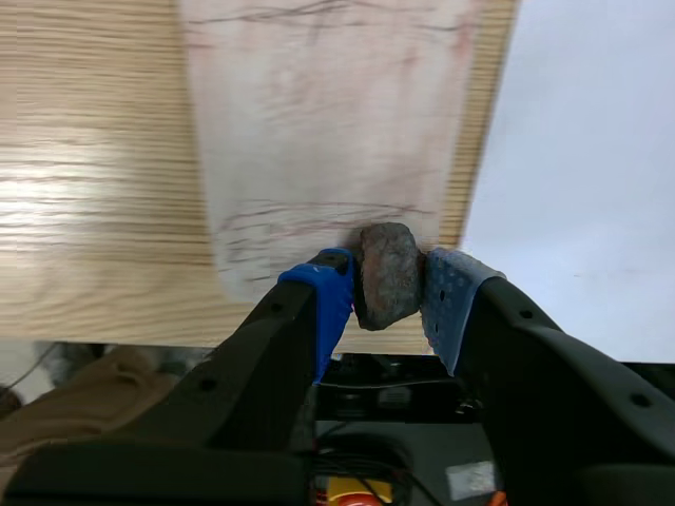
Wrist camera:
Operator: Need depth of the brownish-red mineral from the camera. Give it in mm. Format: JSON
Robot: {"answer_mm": 137}
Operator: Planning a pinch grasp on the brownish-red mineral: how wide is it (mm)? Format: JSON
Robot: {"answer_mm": 22}
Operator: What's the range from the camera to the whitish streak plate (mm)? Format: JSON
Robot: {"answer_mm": 106}
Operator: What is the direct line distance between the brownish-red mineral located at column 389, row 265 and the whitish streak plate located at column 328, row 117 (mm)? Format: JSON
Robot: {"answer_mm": 53}
